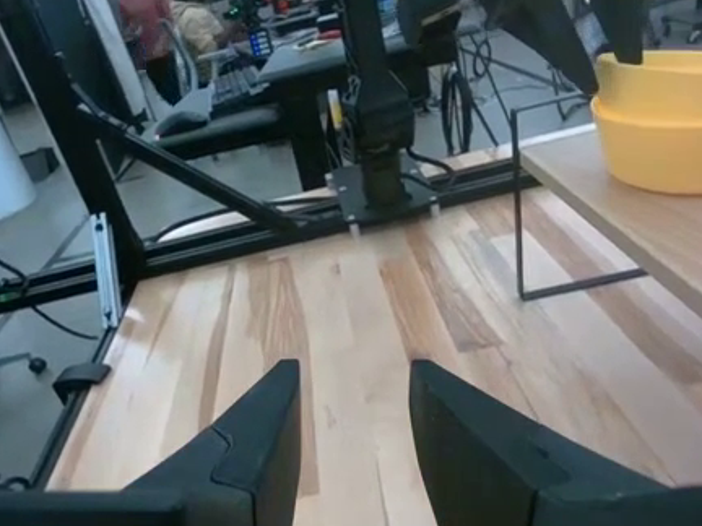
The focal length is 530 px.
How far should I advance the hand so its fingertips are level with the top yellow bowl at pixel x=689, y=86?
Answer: I'd say 198 millimeters.
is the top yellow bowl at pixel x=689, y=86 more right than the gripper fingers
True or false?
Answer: True
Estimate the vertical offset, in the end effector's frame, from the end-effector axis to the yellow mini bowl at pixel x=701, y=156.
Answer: Shift 23 millimeters up.
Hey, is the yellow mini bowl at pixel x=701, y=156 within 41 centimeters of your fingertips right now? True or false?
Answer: True
